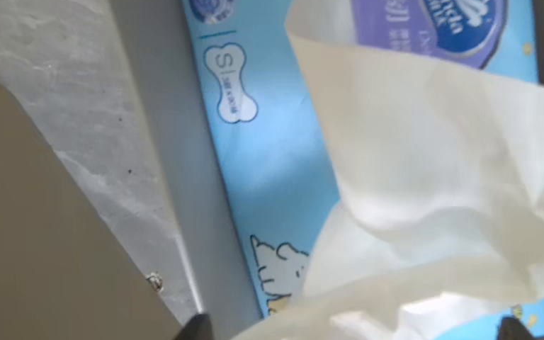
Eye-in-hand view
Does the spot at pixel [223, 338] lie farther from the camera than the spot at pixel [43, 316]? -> no
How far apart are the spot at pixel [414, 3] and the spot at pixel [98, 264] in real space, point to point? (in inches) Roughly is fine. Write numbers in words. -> seven inches
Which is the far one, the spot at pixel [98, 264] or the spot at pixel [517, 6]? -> the spot at pixel [98, 264]
